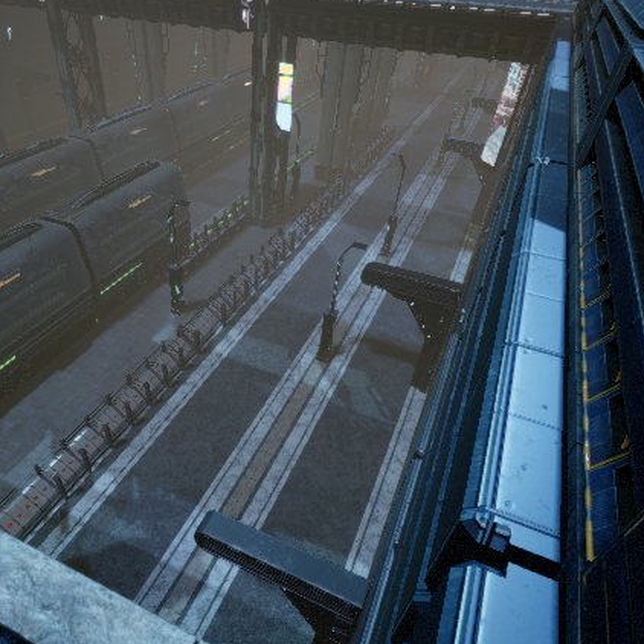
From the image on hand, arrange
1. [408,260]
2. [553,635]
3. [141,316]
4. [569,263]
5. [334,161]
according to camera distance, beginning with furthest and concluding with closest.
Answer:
[334,161] → [408,260] → [141,316] → [569,263] → [553,635]

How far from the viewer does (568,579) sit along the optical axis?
2106 millimetres

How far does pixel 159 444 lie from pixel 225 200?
24.8 meters

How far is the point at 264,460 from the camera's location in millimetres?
16931

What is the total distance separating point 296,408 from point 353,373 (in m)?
3.41

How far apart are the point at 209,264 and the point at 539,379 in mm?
25713

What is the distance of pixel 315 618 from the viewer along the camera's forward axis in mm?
9435

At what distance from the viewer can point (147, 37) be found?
3816 cm

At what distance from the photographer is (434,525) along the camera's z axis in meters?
3.46

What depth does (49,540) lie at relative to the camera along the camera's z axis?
13.3 meters

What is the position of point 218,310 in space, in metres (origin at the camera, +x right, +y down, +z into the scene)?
(-5.02, -0.49, 23.23)

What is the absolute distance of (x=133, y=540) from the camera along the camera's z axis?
13.7 m

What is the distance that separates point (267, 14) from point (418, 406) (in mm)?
21210

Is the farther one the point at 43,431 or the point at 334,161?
the point at 334,161

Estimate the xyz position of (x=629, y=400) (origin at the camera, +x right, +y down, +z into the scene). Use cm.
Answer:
(132, 36, 230)

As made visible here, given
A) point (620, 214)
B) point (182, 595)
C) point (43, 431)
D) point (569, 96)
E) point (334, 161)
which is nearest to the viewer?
point (620, 214)

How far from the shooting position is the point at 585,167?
584 centimetres

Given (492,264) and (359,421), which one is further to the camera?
(359,421)

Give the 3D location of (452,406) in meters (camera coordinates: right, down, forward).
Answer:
(1.36, 0.93, 5.35)

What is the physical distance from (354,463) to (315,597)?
8.50 metres

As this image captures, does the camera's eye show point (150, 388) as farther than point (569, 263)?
Yes

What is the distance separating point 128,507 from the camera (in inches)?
575

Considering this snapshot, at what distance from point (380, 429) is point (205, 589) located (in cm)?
889
